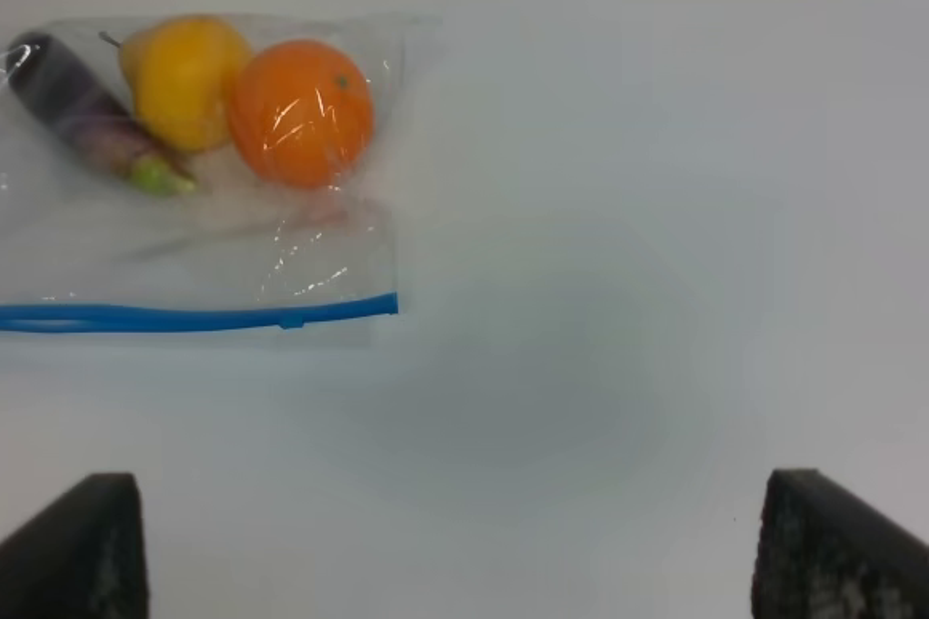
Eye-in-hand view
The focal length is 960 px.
**Would a coin placed midway between the orange @ (301, 107) and the blue strip be on the right of the blue strip in the photo?**
yes

**Of the gripper's left or right sides in the wrist camera view, which one lacks the blue strip?**
right

**If the photo were a map with north at the top, would the blue strip be south of the orange @ (301, 107)?**
yes

